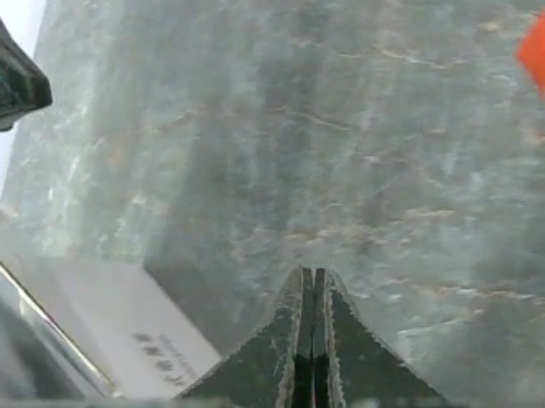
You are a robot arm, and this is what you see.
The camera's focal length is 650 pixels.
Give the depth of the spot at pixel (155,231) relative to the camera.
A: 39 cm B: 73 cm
A
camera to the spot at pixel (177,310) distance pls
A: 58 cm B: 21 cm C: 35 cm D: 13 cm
C
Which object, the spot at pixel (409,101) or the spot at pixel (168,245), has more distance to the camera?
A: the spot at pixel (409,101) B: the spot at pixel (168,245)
B
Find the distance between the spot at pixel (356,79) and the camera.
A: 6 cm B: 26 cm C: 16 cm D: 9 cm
B
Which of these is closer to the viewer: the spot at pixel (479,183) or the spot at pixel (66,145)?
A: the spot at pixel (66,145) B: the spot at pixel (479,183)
B
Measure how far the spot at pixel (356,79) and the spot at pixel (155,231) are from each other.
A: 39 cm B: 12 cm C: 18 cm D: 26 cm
C
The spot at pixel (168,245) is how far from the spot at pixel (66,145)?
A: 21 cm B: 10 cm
A
